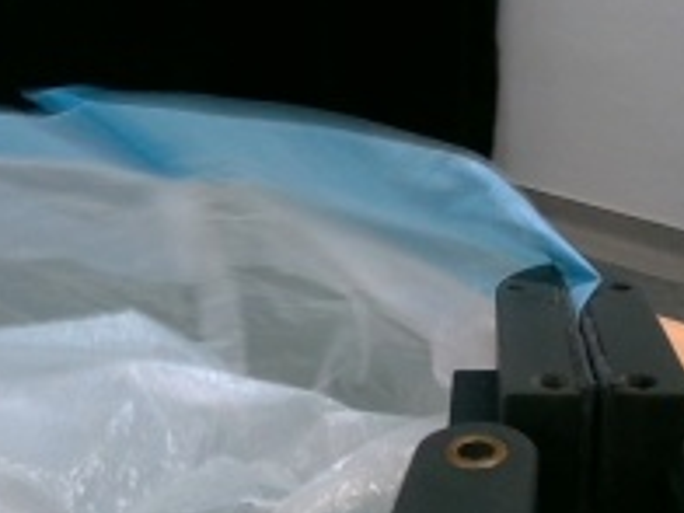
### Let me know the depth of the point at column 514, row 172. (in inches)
About 81.6 in.

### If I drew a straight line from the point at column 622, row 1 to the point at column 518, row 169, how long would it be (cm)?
54.8 cm

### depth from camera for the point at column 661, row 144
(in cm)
173.6 cm.

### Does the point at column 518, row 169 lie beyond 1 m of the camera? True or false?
True.

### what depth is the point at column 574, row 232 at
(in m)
Maybe 1.972 m.

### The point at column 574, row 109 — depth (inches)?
Maybe 73.3 in.

